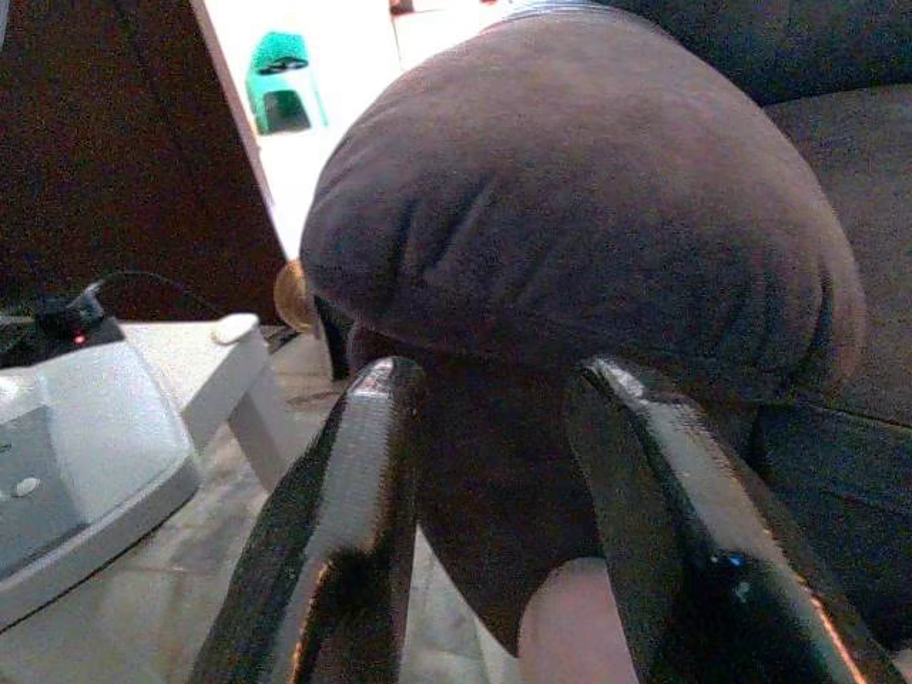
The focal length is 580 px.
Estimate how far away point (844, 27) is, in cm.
58.3
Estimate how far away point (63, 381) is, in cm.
43.9
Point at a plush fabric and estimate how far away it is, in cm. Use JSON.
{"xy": [562, 193], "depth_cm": 22.1}
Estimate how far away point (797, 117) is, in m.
0.546
